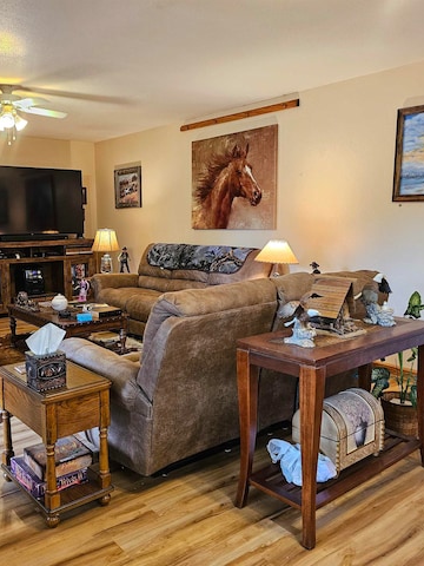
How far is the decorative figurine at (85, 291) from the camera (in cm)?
478.5
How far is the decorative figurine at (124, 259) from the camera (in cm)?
670.7
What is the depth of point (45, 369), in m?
2.031
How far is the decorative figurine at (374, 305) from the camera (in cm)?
238.7
